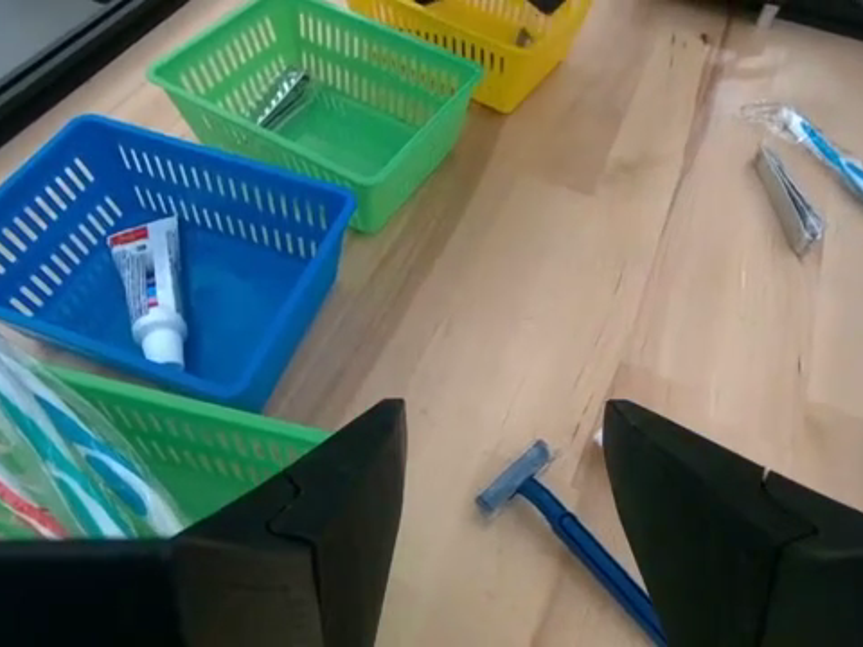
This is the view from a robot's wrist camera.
Depth aside, aligning with the blue razor at (561,527) needs a move of 0.032 metres to the right and 0.099 metres down.
Depth aside, aligning with the packet at (281,99) needs a move of 0.123 metres to the left and 0.067 metres up.
Measured sideways from the fingers, the position of the tube at (146,295) is 0.159 metres to the left.
